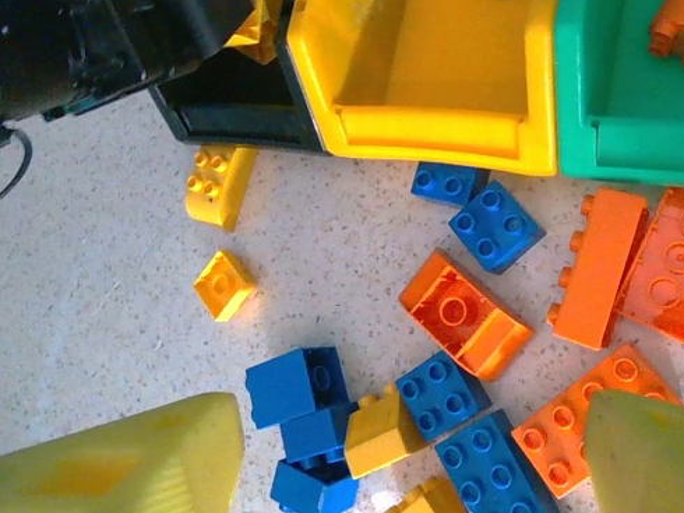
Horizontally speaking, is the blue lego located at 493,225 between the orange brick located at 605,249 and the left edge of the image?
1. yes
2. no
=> 1. yes
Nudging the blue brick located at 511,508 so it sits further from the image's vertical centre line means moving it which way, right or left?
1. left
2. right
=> 2. right
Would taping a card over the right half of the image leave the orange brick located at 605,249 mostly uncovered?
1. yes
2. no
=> 2. no
